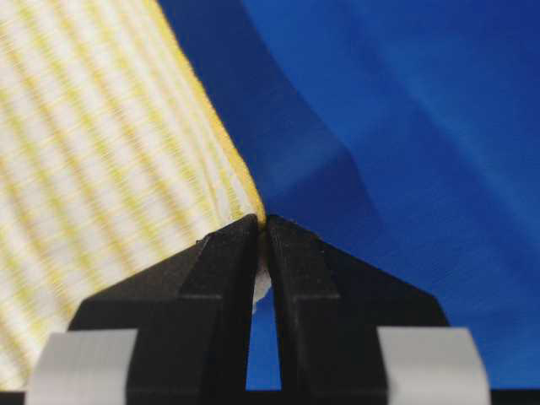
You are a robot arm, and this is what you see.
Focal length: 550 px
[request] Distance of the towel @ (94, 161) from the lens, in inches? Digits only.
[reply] 8
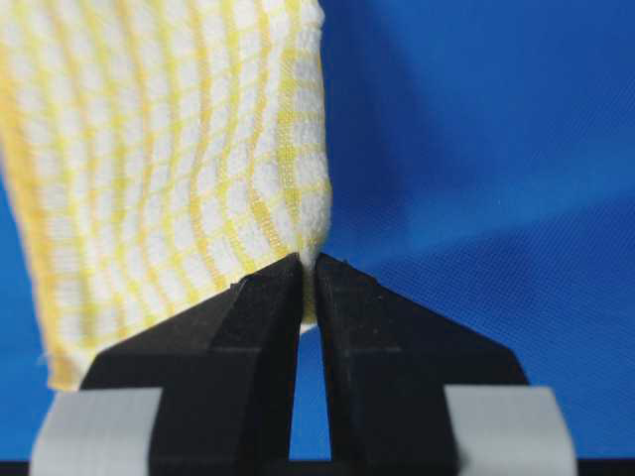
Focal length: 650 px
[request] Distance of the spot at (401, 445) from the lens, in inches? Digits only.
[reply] 3
